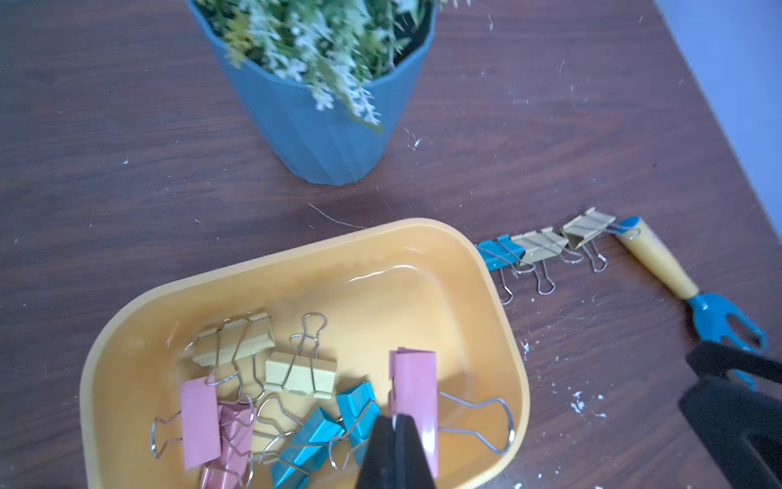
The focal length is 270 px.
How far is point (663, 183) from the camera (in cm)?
34.4
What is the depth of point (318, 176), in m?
0.23
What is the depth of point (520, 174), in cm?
30.4
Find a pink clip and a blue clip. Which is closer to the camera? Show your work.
Pink clip: at (196, 394), depth ≈ 18.6 cm
Blue clip: at (356, 399), depth ≈ 21.0 cm
Comparison: 18.6 < 21.0
Closer: pink clip
